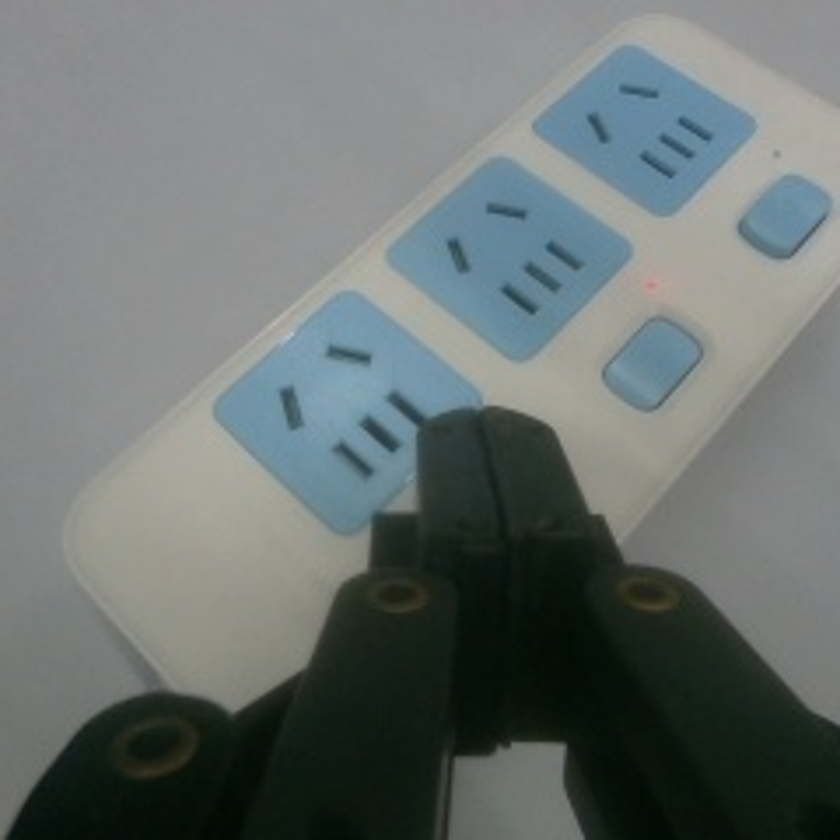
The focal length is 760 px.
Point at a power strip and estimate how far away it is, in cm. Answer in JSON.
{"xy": [586, 288], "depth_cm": 13.9}
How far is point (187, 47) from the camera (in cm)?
20.3
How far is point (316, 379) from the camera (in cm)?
13.2
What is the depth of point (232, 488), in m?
0.125
